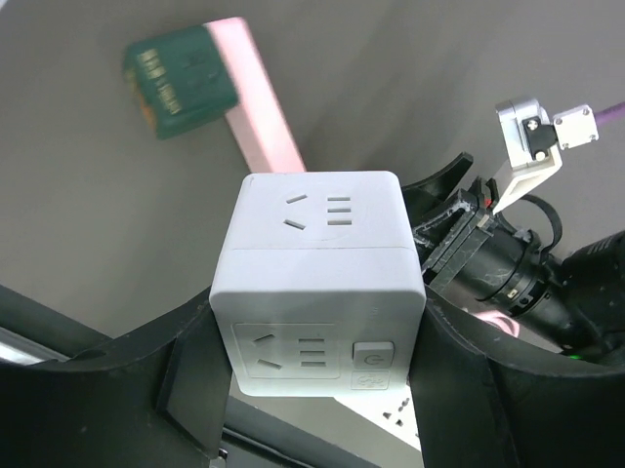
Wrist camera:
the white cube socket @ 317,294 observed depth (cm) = 10.4
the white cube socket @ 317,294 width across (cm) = 5.8
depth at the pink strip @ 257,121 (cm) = 27.7
